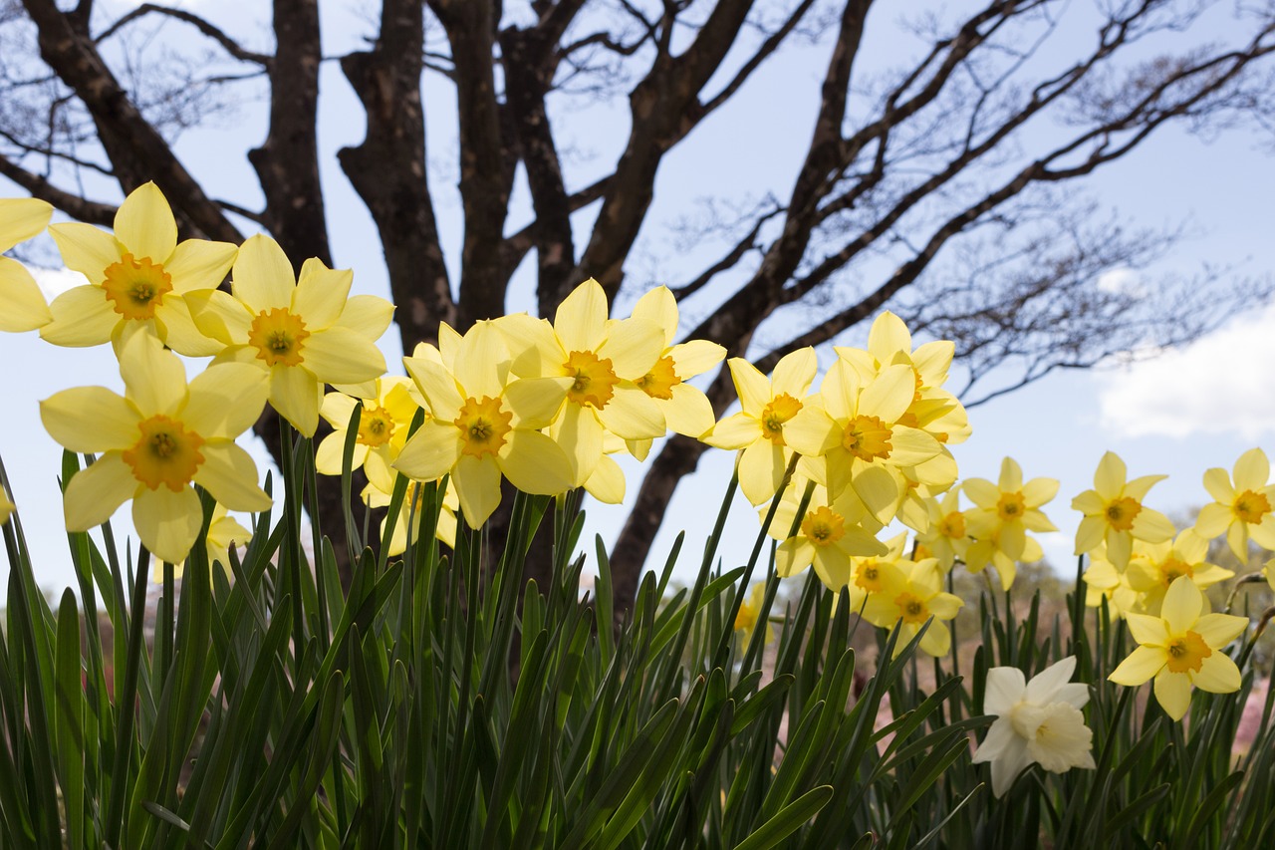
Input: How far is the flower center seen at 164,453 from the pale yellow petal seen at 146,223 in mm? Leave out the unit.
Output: 115
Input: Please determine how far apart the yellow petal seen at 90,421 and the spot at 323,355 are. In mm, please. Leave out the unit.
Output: 101
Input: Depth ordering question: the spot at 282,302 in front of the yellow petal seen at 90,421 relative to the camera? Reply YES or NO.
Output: NO
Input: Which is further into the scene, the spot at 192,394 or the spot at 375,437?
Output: spot at 375,437
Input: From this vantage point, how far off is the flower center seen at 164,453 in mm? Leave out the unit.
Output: 512
